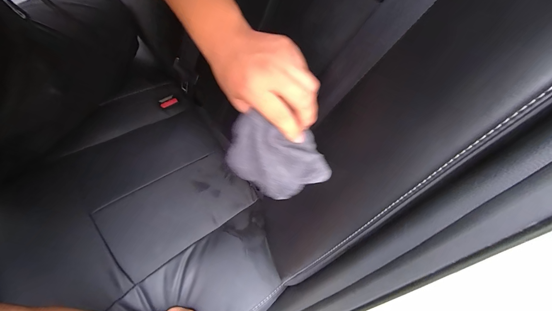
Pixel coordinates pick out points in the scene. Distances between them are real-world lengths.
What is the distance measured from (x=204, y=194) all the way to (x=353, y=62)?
15.79 inches

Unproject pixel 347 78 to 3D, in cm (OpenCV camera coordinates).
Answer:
(8.7, -9.4, 30.1)

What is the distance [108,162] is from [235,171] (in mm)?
395

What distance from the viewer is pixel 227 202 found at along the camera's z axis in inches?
21.31

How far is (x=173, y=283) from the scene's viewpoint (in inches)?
18.03

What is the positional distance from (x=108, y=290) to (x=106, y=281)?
0.015 m

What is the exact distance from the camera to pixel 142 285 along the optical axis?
0.448m

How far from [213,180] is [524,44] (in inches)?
20.30

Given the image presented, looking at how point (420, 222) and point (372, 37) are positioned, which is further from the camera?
point (372, 37)

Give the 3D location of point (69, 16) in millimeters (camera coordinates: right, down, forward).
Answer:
(-401, -270, 480)

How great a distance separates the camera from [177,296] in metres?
0.452

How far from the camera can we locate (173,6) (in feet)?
0.979

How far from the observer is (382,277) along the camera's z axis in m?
0.261

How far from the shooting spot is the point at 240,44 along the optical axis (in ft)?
0.887

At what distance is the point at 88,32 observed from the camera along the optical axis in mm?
504

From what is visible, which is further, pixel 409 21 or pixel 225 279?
pixel 225 279

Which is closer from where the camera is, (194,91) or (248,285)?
(248,285)

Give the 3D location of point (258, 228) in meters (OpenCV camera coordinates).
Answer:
(-0.036, 0.149, 0.502)

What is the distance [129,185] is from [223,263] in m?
0.272

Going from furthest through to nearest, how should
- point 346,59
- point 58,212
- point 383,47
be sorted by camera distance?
point 58,212 > point 346,59 > point 383,47

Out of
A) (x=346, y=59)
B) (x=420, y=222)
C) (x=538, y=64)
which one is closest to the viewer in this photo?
(x=538, y=64)

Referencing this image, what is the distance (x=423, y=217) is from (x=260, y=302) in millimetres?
333

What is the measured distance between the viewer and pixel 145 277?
0.448 metres
